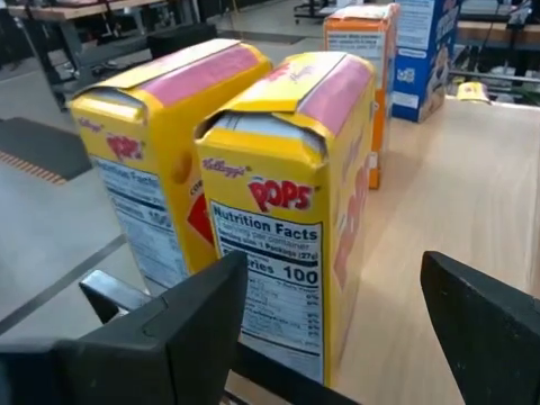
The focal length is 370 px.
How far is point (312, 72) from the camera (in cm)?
11.3
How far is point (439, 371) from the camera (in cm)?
16.3
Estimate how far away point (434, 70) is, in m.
0.359
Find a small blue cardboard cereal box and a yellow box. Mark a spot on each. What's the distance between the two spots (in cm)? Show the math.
Small blue cardboard cereal box: pixel (420, 50), depth ≈ 33.9 cm
Yellow box: pixel (285, 141), depth ≈ 8.8 cm
Gap across the image ≈ 17.1 cm
Depth gap = 33.9 - 8.8 = 25.1 cm
Distance = √(gap across the image² + depth gap²) = √(17.1² + 25.1²) = 30.4 cm
